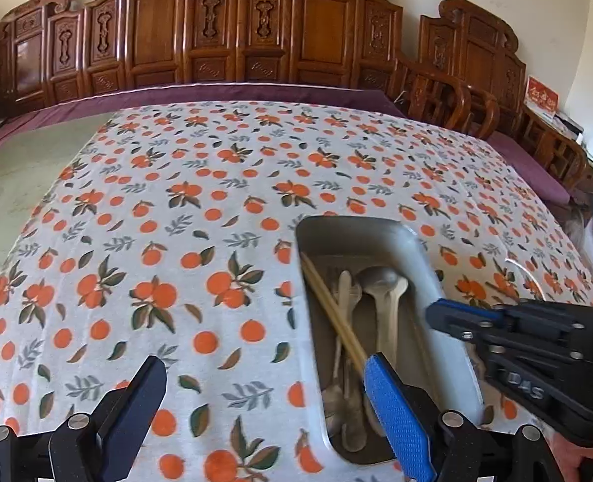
closer one (the spot at pixel (442, 51), the spot at pixel (324, 259)): the spot at pixel (324, 259)
far object the spot at pixel (409, 427) vs the spot at pixel (226, 231): the spot at pixel (226, 231)
which farther the spot at pixel (70, 100) or the spot at pixel (107, 413): the spot at pixel (70, 100)
viewer distance to the spot at pixel (144, 479): 0.14 meters
